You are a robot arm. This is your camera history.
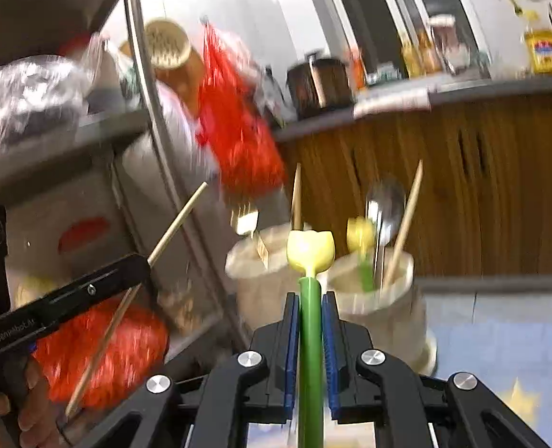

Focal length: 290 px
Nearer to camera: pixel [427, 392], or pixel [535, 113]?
Pixel [427, 392].
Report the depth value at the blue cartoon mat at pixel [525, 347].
18.9 cm.
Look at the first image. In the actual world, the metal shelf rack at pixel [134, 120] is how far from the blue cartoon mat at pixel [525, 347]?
63.4 cm.
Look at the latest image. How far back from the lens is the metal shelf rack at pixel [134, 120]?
45.2 cm.
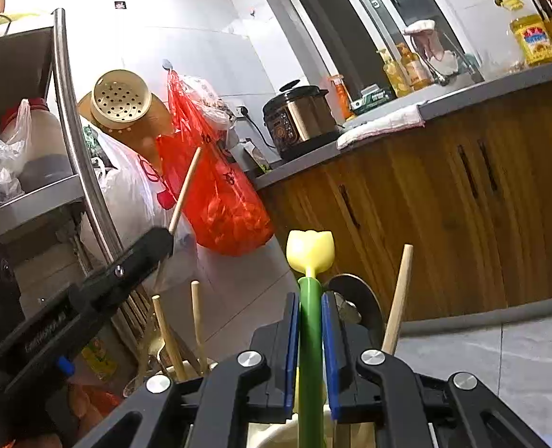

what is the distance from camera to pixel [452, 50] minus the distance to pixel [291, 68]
-41.7 cm.
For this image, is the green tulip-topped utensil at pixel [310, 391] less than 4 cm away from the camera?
No.
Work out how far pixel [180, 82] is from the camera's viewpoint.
94.4 cm.
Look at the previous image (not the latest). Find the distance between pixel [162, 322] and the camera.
56.5 cm.
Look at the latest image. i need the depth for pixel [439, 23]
104.9 cm.
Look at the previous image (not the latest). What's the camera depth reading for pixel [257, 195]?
105.3 cm.
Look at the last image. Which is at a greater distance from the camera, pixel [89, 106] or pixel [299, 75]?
Pixel [299, 75].
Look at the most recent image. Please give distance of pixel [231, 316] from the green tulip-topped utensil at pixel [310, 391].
90.8 cm.
